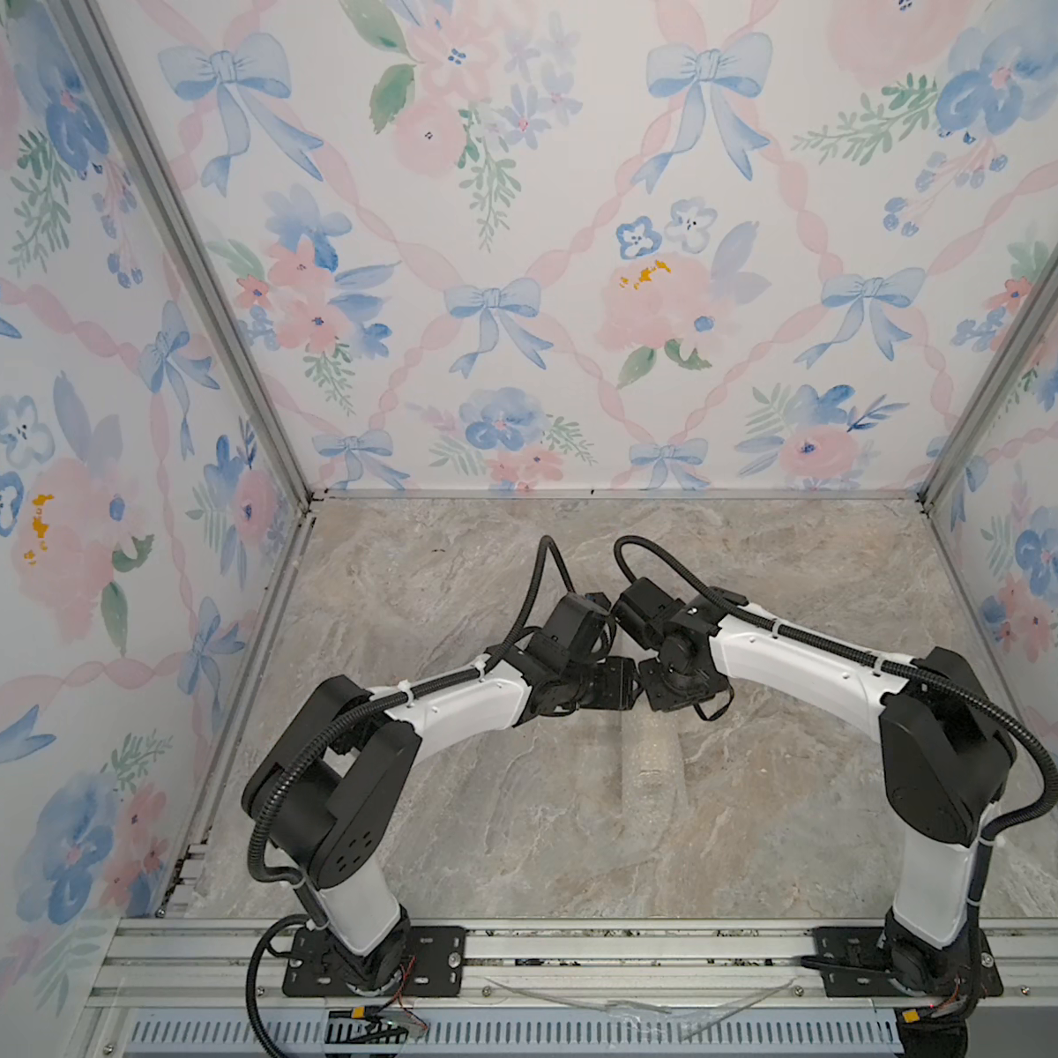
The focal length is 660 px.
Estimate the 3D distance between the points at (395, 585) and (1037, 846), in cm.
98.2
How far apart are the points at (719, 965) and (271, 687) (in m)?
0.72
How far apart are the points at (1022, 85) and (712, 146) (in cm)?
35.6
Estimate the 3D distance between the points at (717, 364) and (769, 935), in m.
0.81
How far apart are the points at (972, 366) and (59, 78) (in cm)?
124.7
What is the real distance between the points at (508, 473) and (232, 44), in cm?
69.0
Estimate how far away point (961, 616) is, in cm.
106.4
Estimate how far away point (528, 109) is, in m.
0.79
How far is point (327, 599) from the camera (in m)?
1.08
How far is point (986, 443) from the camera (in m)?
1.11
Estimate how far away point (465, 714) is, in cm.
57.1
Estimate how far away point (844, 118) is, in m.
0.80
